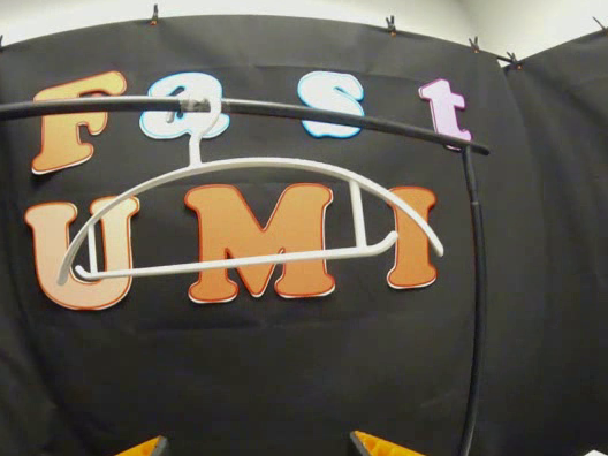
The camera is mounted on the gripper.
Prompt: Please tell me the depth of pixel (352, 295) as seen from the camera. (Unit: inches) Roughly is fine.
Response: 35 in

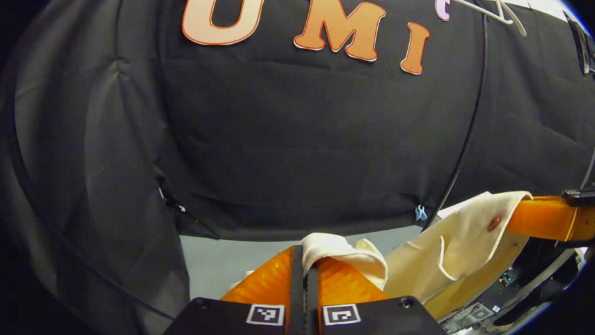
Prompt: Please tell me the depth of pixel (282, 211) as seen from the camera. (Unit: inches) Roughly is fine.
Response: 36 in

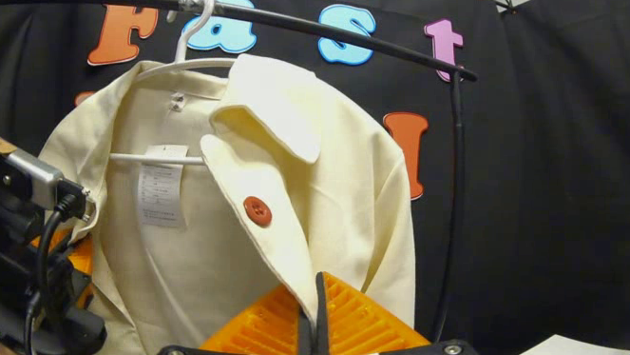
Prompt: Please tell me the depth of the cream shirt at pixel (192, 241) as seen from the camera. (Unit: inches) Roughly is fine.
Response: 10 in

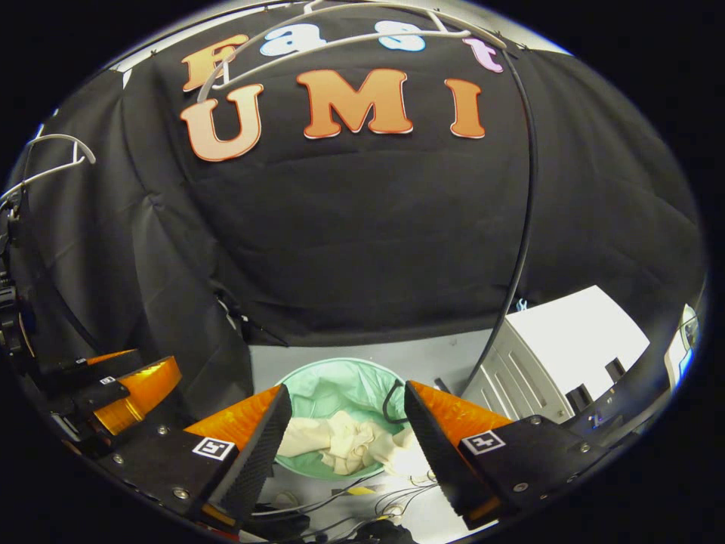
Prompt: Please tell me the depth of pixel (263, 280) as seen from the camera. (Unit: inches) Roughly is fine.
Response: 35 in

